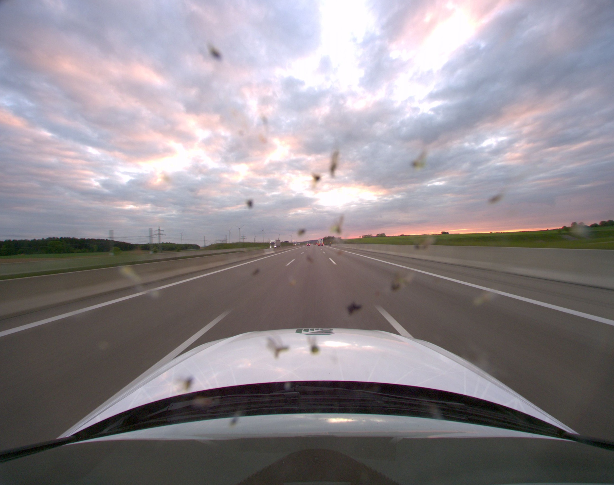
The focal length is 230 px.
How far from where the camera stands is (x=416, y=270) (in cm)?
1199

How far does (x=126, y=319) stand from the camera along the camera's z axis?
4.93m

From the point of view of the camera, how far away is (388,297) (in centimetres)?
637

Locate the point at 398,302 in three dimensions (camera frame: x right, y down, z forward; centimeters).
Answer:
(217, 152, 575)

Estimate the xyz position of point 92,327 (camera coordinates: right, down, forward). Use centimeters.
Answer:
(-430, 167, 451)

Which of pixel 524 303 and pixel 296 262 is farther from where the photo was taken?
pixel 296 262

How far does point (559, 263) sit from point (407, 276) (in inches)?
205

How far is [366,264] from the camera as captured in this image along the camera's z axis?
1608 centimetres

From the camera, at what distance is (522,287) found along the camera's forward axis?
7.32m

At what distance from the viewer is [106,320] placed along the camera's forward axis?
4801mm

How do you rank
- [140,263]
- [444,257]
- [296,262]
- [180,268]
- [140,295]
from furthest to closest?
1. [296,262]
2. [444,257]
3. [180,268]
4. [140,263]
5. [140,295]

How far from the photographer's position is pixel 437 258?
654 inches

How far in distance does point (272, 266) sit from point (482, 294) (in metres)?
12.5

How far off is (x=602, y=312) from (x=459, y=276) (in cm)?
497

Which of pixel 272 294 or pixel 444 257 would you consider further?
pixel 444 257

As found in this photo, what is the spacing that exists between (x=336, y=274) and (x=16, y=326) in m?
9.70

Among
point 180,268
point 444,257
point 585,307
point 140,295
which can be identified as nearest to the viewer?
point 585,307

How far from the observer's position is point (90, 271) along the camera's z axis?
719 cm

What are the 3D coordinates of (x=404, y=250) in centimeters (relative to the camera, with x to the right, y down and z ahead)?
(939, 95, 2318)

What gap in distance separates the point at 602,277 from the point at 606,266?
0.36 metres

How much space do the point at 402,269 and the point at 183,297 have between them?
10698 millimetres

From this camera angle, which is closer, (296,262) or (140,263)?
(140,263)

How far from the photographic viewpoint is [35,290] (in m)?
5.73
